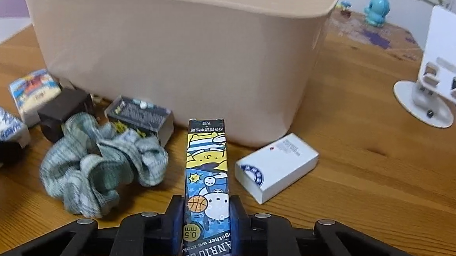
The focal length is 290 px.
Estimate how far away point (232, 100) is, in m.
0.20
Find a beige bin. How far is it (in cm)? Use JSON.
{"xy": [170, 49], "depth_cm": 19.1}
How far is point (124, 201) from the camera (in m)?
0.19
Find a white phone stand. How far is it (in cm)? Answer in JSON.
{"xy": [440, 72], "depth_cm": 23.4}
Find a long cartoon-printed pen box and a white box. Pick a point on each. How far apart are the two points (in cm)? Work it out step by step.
Long cartoon-printed pen box: at (209, 174), depth ≈ 14.4 cm
White box: at (275, 166), depth ≈ 20.0 cm
Difference across the image ≈ 4.7 cm
Depth difference = 20.0 - 14.4 = 5.6 cm
Distance = sqrt(difference across the image^2 + depth difference^2) = sqrt(4.7^2 + 5.6^2) = 7.3 cm
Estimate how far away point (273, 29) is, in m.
0.15
